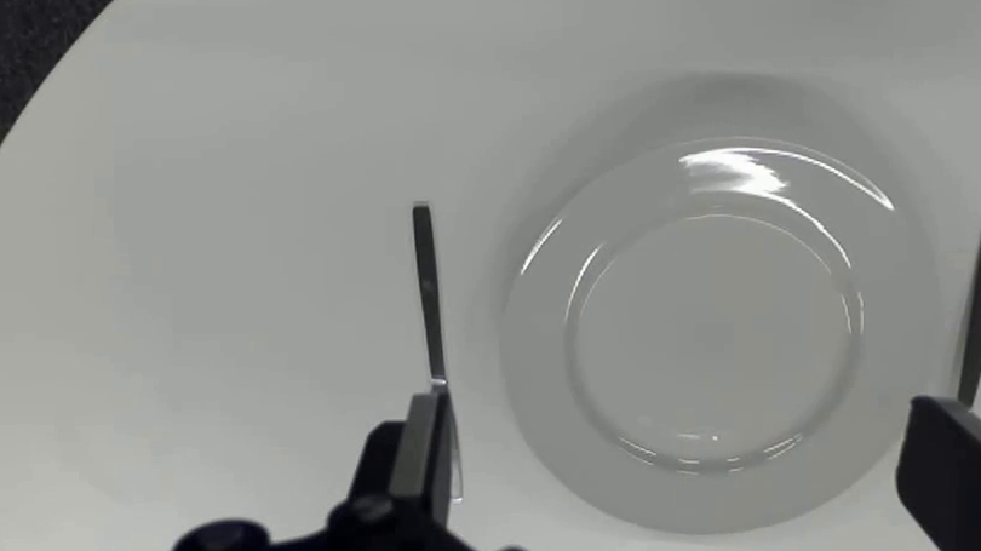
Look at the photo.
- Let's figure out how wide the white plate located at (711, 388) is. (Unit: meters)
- 0.25 m
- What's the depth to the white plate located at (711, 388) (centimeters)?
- 51 cm
